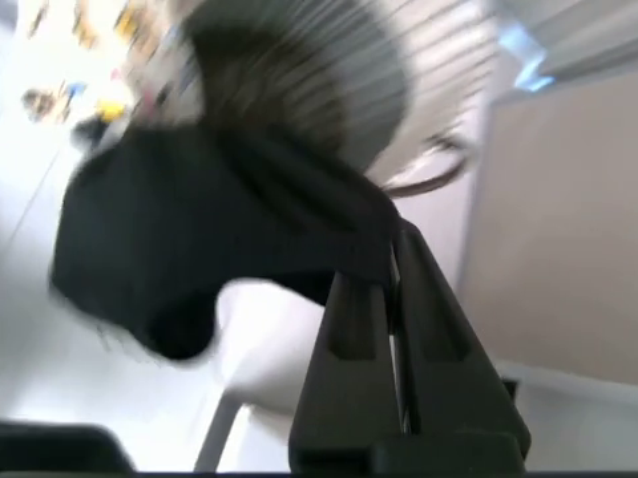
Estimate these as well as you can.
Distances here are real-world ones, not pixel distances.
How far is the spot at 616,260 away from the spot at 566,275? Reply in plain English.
Straight-line distance, the spot at 616,260 to the spot at 566,275: 10.5 cm.
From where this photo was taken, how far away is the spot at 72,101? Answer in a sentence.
Relative to the camera, the spot at 72,101 sits at a depth of 33.4 cm.
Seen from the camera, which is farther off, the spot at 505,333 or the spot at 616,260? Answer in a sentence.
From the camera's viewpoint, the farther of the spot at 505,333 and the spot at 616,260 is the spot at 505,333.
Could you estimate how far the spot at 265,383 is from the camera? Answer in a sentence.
The depth of the spot at 265,383 is 87.3 cm.
